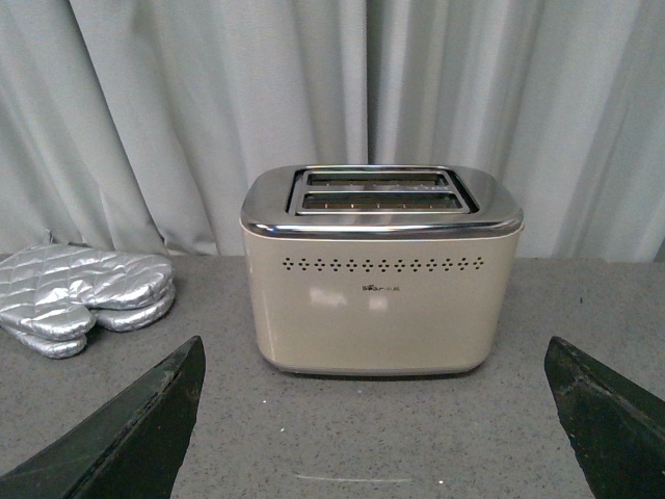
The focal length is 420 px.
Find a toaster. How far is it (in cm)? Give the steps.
Pixel: (379, 265)
Edges: (248, 270), (509, 270)
Size in pixels = 509 − 248 = 261 px
True size ≈ 23.2 cm
Distance from the camera = focal length × true size / size in pixels = 420 × 23.2 / 261 = 37.3 cm
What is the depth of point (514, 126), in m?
0.597
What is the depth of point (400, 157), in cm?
58.7
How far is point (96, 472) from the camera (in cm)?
6.2
